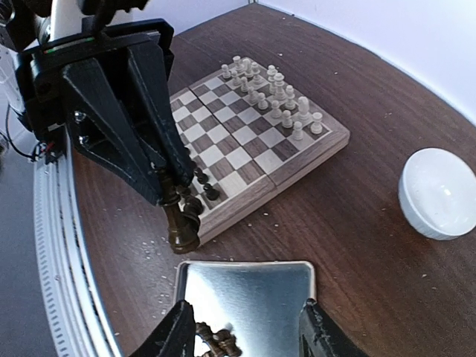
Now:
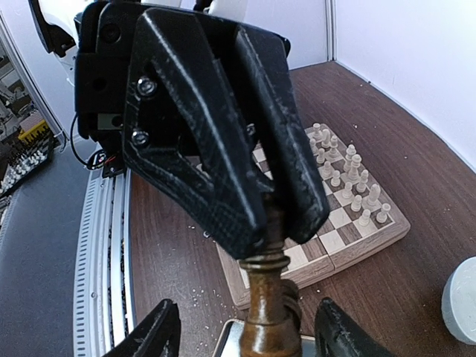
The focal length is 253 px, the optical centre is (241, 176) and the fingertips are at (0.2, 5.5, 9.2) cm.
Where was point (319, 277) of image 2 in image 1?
[261, 198]
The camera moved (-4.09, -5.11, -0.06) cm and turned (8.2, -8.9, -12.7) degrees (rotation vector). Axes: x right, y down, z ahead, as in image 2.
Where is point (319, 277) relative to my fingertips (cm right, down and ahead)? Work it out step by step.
Same point in image 1: (261, 198)
Lens distortion: too large to triangulate
Depth by eye ≈ 30.9 cm
Right of the camera ≈ 10.4 cm
Down from the camera ≈ 13.4 cm
Offset = (right, down, depth) − fingertips = (10.4, 13.4, 30.9) − (0.2, 5.5, 9.2) = (10.2, 7.9, 21.7) cm
Between the fingers? no
